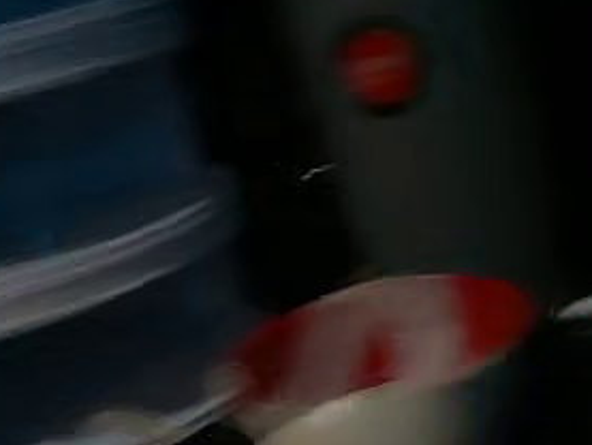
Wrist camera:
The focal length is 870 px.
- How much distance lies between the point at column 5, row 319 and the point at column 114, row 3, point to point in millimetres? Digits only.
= 159
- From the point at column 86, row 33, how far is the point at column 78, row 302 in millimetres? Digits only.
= 125
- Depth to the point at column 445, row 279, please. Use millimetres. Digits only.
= 404
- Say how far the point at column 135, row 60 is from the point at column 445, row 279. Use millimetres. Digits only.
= 185
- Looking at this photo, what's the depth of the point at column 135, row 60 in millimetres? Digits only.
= 445
